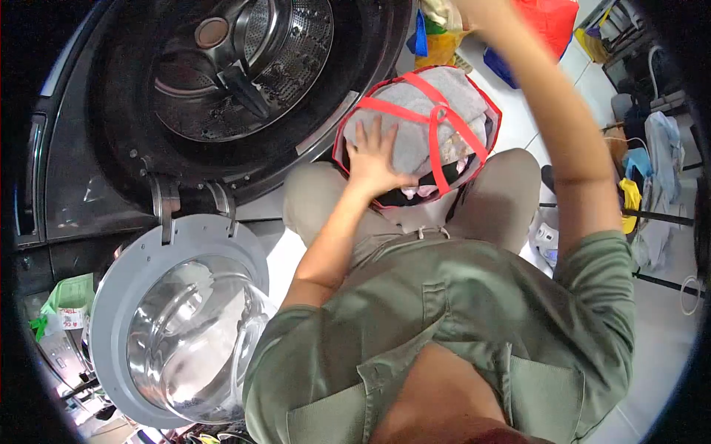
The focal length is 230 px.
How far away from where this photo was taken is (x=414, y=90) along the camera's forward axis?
1.261 ft

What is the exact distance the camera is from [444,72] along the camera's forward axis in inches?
15.33

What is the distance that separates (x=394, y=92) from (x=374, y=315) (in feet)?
1.369

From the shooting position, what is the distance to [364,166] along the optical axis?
0.401 meters

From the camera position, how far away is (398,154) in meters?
0.403

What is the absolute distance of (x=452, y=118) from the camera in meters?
0.364

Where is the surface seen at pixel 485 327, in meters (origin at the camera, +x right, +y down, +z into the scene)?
(0.115, 0.093, 0.179)

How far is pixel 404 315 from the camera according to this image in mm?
223

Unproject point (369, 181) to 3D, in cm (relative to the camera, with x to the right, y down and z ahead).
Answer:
(0.8, -8.3, 39.3)

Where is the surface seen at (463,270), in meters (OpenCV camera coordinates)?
(0.114, 0.048, 0.244)

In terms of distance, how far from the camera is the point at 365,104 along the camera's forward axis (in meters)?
0.423

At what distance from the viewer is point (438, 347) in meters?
0.187

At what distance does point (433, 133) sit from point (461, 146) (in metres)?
0.112

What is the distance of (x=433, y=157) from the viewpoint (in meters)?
0.402

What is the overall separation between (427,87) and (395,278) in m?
0.364
